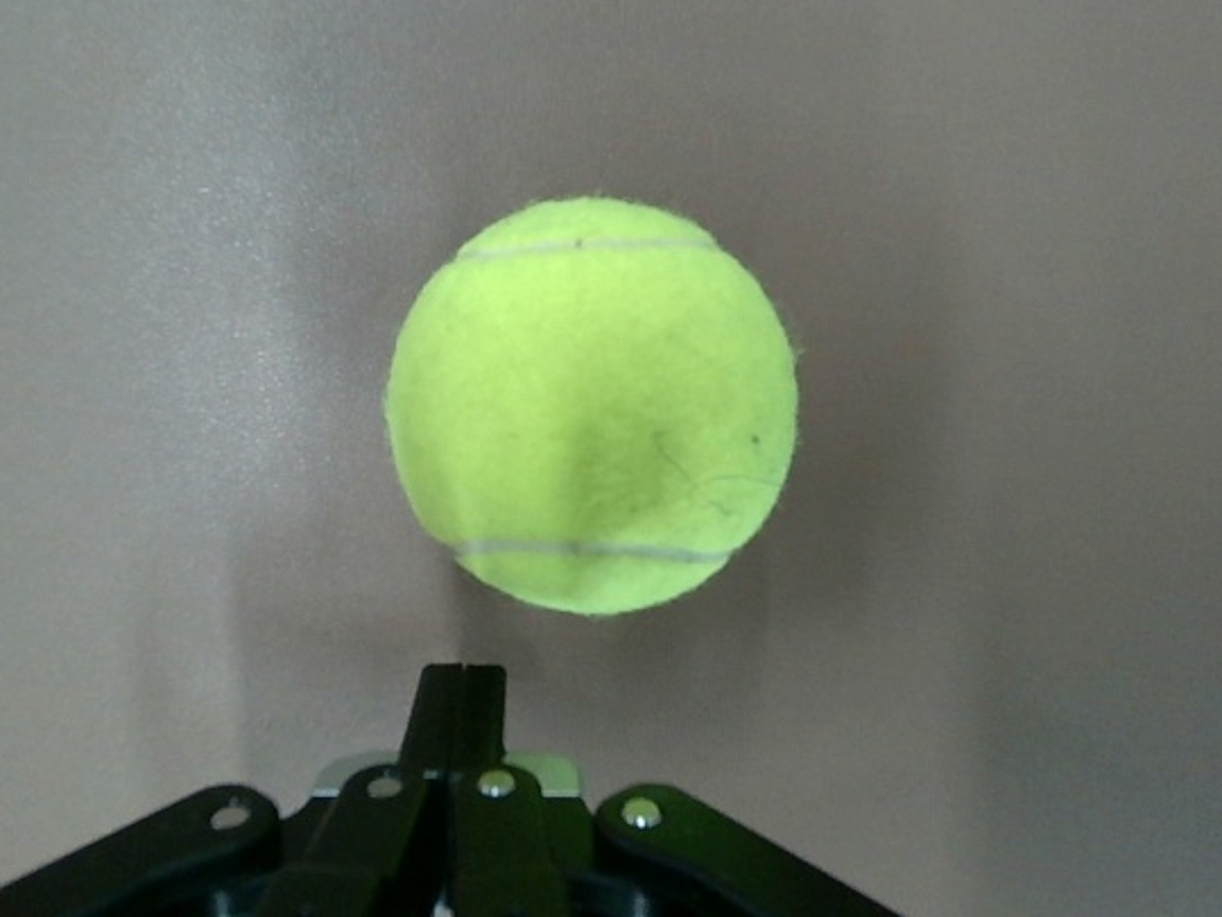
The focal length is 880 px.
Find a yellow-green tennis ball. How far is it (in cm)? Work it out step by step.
Location: (591, 395)
Edges: (450, 263), (735, 548)
Span in pixels = √((735 - 450)² + (548 - 263)²) = 403 px
True span ≈ 6.1 cm
Depth = focal length × true span / span in pixels = 880 × 6.1 / 403 = 13.3 cm
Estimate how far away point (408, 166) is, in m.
0.167
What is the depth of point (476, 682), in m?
0.154
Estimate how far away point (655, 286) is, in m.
0.127
